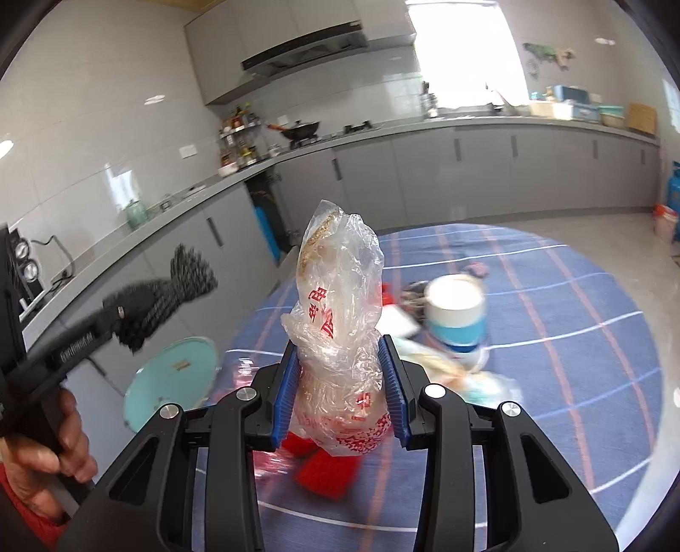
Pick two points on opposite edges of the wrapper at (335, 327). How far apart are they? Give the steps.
True span ≈ 3.9 cm
Edges: (286, 330), (374, 326)
Span in pixels = √((374 - 286)² + (330 - 326)²) = 88 px
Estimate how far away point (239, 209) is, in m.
1.312
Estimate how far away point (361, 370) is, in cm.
10.4
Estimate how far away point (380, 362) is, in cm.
10.7
